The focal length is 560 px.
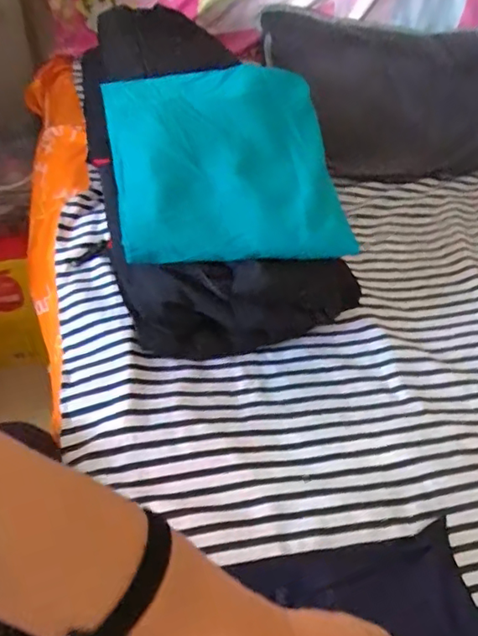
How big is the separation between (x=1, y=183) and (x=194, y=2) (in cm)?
47.5

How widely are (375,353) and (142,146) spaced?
1.248 ft

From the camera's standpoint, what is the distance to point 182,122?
2.153 feet

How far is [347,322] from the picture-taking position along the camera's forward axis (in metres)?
0.739

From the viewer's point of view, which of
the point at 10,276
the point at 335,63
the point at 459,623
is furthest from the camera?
the point at 335,63

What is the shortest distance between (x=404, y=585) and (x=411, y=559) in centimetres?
2.9

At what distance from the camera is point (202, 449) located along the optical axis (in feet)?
1.934

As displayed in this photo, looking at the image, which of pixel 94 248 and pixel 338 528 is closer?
pixel 338 528

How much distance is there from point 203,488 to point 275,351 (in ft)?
0.661

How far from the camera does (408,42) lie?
111.5 centimetres

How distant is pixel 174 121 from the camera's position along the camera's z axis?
25.76 inches

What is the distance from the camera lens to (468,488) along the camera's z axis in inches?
23.60

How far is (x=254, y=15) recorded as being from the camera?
1087mm

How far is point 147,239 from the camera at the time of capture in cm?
58.4

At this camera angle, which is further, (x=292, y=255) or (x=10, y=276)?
(x=10, y=276)

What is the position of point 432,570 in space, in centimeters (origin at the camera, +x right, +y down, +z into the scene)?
(18.9, 24.6, 53.9)

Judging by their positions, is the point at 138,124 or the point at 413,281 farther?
the point at 413,281

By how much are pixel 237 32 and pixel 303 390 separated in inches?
31.03

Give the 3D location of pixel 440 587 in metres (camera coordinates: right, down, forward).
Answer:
(0.193, 0.258, 0.527)

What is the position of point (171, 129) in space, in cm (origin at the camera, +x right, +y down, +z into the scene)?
(-7.7, -21.8, 64.7)

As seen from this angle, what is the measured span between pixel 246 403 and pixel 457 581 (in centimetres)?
27.8

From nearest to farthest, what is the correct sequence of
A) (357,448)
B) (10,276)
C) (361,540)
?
1. (361,540)
2. (357,448)
3. (10,276)

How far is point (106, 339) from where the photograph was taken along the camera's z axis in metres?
0.668
